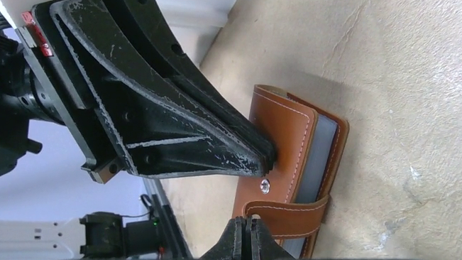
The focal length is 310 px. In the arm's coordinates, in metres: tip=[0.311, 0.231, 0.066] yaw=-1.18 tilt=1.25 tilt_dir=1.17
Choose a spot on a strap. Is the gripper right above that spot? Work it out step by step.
Strap: pixel (291, 219)
Where the gripper would land: (292, 202)
Gap right in the picture ~ 0.004 m
Gap up in the picture ~ -0.008 m
Picture right, in the arm's axes = (cos(yaw), sin(yaw)) = (cos(-1.18), sin(-1.18)) = (0.381, -0.925)
Picture up, in the arm's axes = (-sin(yaw), cos(yaw)) = (0.925, 0.381)
Move = gap right * picture right + gap up * picture up = 0.004 * (0.381, -0.925) + (-0.008) * (0.925, 0.381) = (-0.006, -0.007) m
Target = tip + move = (0.311, 0.231) + (-0.006, -0.007) = (0.305, 0.224) m
Length of the move = sqrt((-0.006)**2 + (-0.007)**2) = 0.009 m
Lined up (within 0.02 m)? 0.009 < 0.02, so yes
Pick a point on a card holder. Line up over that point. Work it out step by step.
Card holder: pixel (284, 116)
Where the gripper would land: (292, 202)
Gap right in the picture ~ -0.008 m
Gap up in the picture ~ 0.043 m
Picture right, in the arm's axes = (cos(yaw), sin(yaw)) = (cos(-1.18), sin(-1.18)) = (0.381, -0.925)
Picture up, in the arm's axes = (-sin(yaw), cos(yaw)) = (0.925, 0.381)
Move = gap right * picture right + gap up * picture up = -0.008 * (0.381, -0.925) + 0.043 * (0.925, 0.381) = (0.037, 0.024) m
Target = tip + move = (0.311, 0.231) + (0.037, 0.024) = (0.348, 0.255) m
Length of the move = sqrt(0.037**2 + 0.024**2) = 0.044 m
Lined up to begin with (within 0.02 m)? 0.044 >= 0.02, so no
